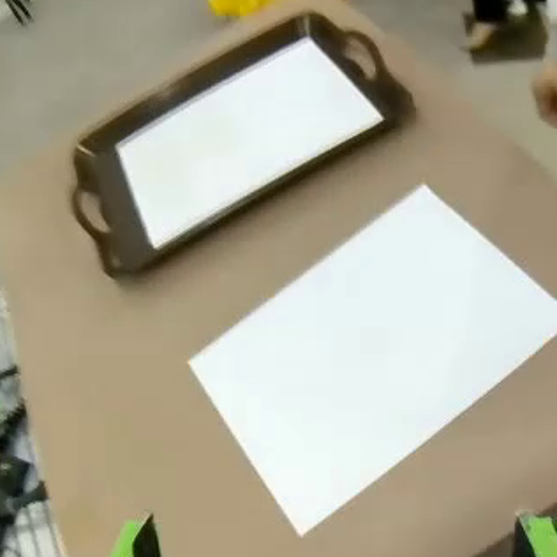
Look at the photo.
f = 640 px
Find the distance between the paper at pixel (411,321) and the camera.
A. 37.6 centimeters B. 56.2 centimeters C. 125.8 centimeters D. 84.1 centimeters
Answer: B.
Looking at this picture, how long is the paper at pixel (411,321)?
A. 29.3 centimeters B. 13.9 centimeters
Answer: A.
